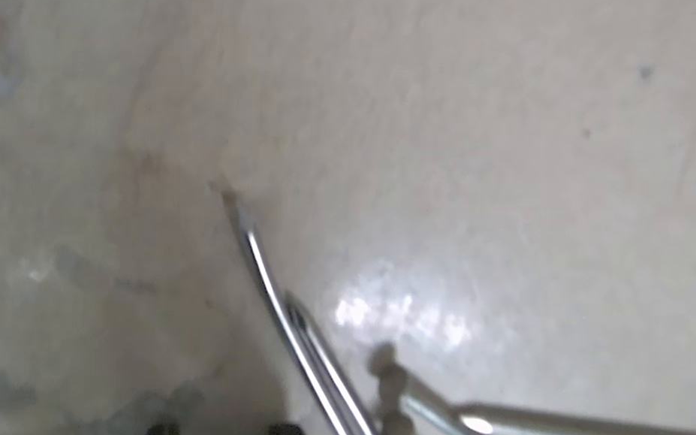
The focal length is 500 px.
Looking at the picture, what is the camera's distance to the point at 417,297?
0.314 ft

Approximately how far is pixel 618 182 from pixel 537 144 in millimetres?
17

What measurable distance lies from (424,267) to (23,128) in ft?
0.23

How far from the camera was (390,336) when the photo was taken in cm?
9.7

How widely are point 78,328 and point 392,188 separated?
0.06 metres

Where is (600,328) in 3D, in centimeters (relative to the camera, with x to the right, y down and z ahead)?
(4.4, 1.8, 10.8)

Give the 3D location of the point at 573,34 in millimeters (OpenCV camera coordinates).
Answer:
(33, -27, 85)

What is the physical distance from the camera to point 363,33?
7.6 centimetres

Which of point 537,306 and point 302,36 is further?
point 537,306

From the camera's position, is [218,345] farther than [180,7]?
Yes

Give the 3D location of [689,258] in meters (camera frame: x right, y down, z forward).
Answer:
(0.058, 0.006, 0.107)

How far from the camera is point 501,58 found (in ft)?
0.27

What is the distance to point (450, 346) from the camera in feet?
0.33

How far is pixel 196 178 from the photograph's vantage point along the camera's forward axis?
77mm

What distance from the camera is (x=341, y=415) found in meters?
0.10

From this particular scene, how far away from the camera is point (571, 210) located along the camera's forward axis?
9.7cm

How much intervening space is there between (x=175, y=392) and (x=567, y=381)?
0.244 feet

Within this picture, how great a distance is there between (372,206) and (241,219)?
0.02 m

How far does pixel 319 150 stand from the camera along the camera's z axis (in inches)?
3.19

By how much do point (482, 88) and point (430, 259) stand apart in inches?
1.11
